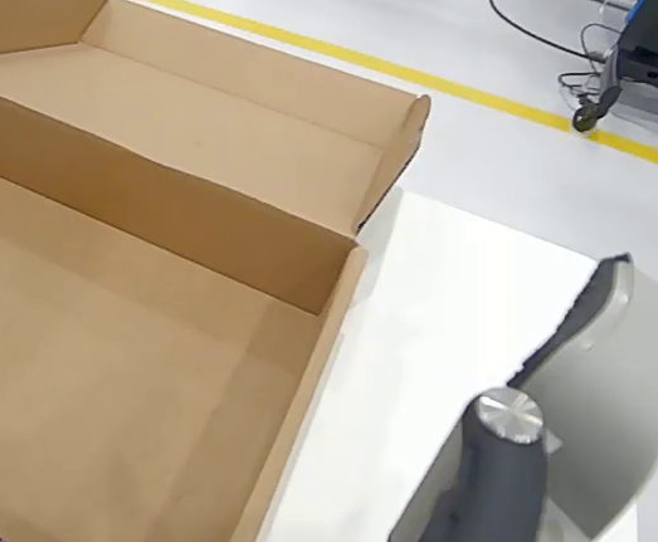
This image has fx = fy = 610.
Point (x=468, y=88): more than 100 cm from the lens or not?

Yes

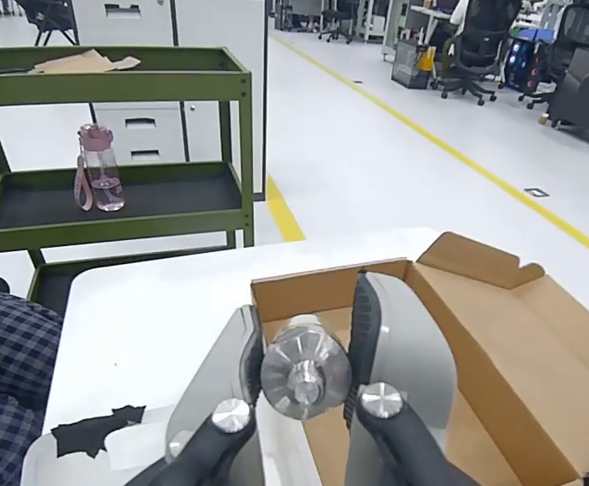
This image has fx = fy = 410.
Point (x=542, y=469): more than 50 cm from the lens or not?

No

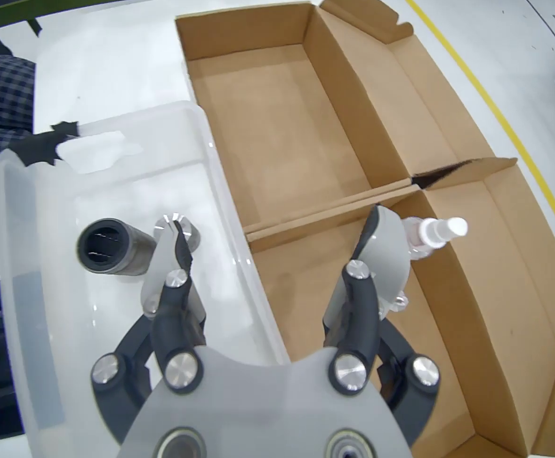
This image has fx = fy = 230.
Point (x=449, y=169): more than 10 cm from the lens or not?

Yes

